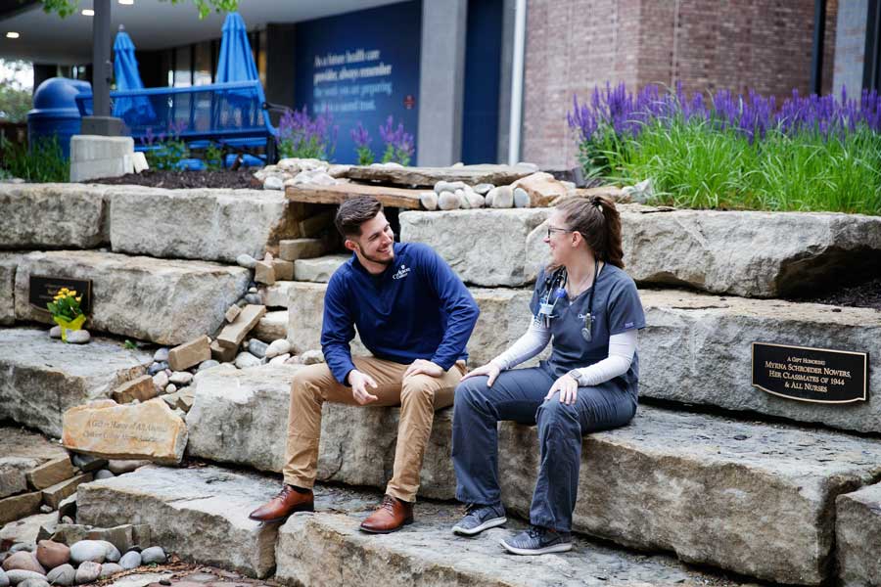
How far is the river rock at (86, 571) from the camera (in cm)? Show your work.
Edge pixels: (75, 573), (100, 573)
Real size ≈ 9.8 cm
Size in pixels = 100 - 75 = 25 px
Focal length ≈ 990 px
Distance from the camera = focal length * real size / size in pixels = 990 * 9.8 / 25 = 388.1 cm
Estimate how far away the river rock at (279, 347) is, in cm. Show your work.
Edge pixels: (265, 353), (291, 344)
Real size ≈ 15.5 cm
Size in pixels = sqrt((291 - 265)^2 + (353 - 344)^2) = 28 px
Distance from the camera = focal length * real size / size in pixels = 990 * 15.5 / 28 = 548.0 cm
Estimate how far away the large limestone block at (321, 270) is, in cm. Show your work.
Edge pixels: (293, 262), (349, 258)
Real size ≈ 34.4 cm
Size in pixels = sqrt((349 - 293)^2 + (262 - 258)^2) = 56 px
Distance from the camera = focal length * real size / size in pixels = 990 * 34.4 / 56 = 608.1 cm
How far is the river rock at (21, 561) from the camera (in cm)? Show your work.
Edge pixels: (2, 566), (45, 570)
Real size ≈ 17.6 cm
Size in pixels = sqrt((45 - 2)^2 + (570 - 566)^2) = 43 px
Distance from the camera = focal length * real size / size in pixels = 990 * 17.6 / 43 = 405.2 cm
